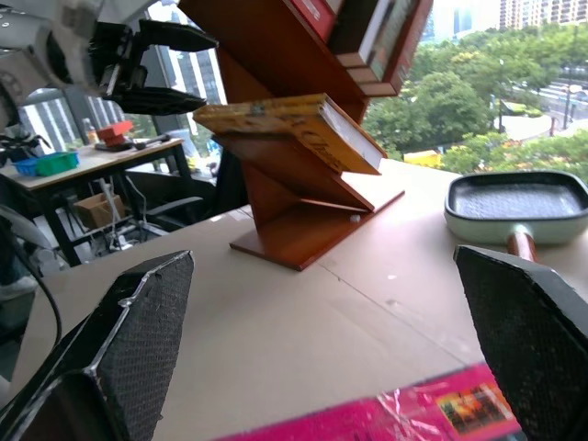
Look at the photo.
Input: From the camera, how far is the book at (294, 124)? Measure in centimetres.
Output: 41.0 centimetres
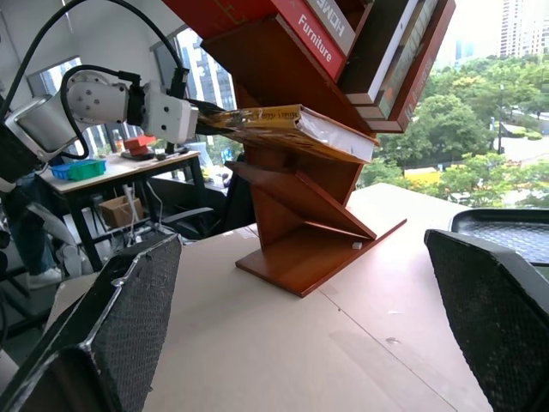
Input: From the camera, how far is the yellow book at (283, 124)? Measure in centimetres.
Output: 33.1 centimetres
